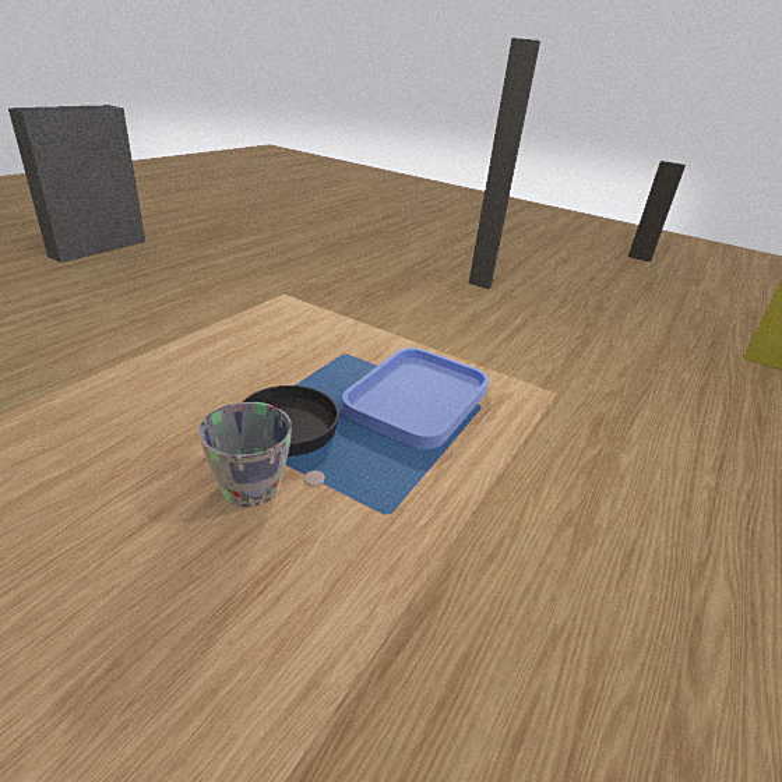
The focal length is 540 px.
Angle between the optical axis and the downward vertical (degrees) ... 57°
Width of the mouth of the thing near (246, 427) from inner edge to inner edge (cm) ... 9.3 cm
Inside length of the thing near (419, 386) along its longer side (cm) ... 20.4 cm
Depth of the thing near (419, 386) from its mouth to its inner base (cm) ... 1.5 cm
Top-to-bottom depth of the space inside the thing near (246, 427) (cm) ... 8.4 cm
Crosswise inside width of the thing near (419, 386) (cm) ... 14.9 cm
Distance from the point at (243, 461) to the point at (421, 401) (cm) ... 32.5 cm
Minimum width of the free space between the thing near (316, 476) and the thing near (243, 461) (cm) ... 2.9 cm
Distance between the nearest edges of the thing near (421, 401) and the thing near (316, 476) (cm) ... 11.3 cm
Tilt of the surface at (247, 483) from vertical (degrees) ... 11°
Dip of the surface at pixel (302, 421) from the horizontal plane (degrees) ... 0°
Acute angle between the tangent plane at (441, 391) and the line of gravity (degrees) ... 90°
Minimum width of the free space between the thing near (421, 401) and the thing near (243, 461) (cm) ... 14.0 cm
